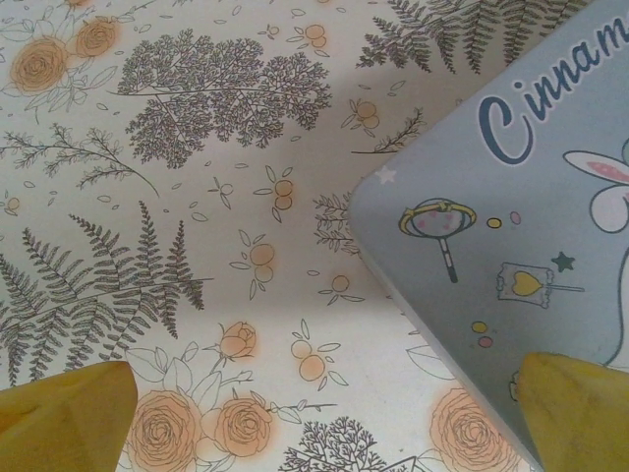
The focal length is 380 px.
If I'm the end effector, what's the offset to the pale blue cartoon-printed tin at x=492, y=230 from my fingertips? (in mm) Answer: Right by 50 mm, then up by 24 mm, then forward by 33 mm
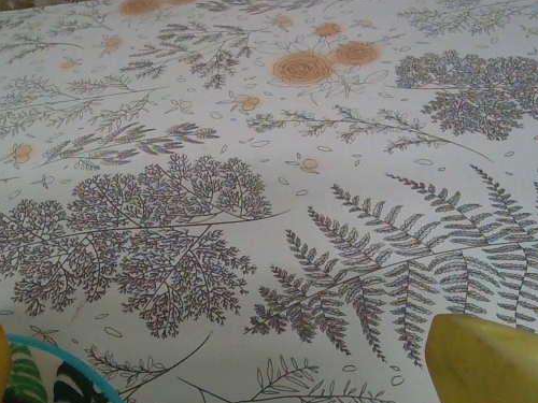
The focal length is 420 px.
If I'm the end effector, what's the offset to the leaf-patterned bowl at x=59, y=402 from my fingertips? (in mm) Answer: Left by 45 mm, then down by 36 mm, then forward by 11 mm
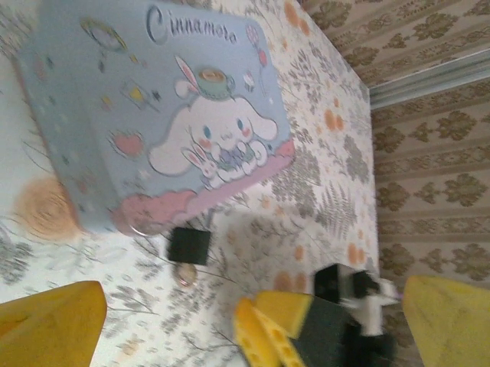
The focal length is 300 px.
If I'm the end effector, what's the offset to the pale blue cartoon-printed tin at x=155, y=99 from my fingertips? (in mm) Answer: Left by 54 mm, then up by 42 mm, then forward by 101 mm
